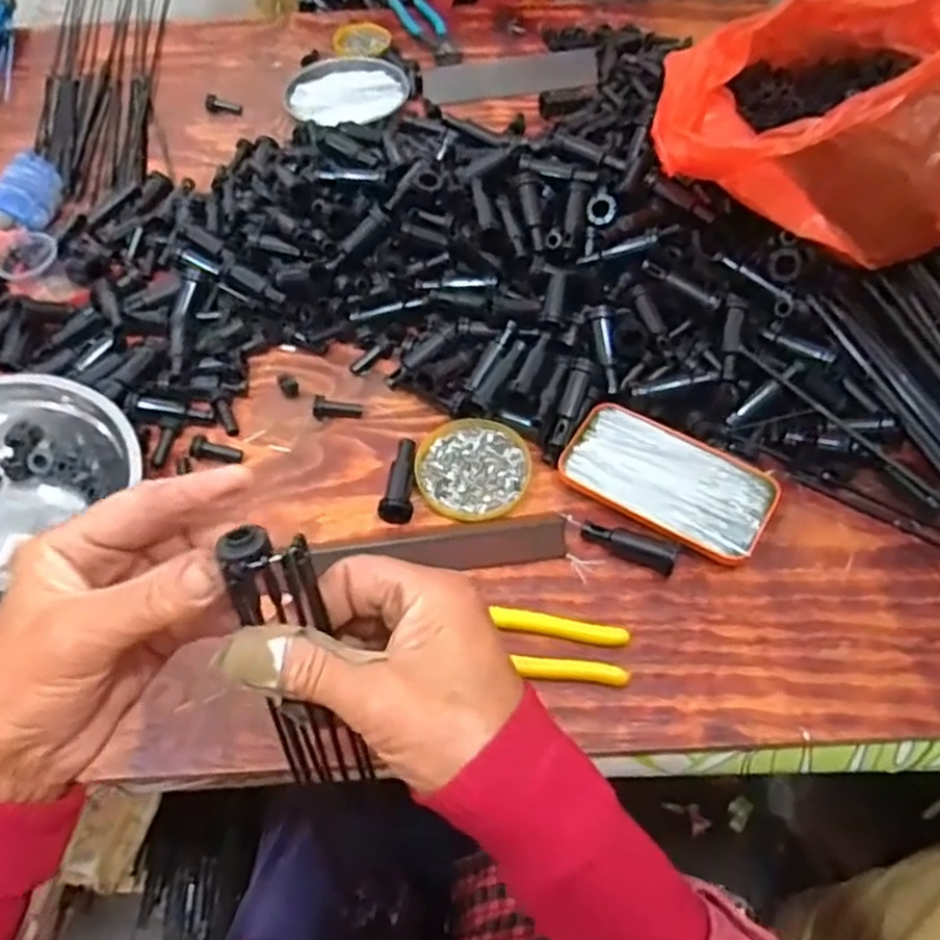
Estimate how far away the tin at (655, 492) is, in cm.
54.3
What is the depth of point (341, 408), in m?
0.596
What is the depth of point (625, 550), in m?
0.510
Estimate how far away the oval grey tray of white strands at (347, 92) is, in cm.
85.5
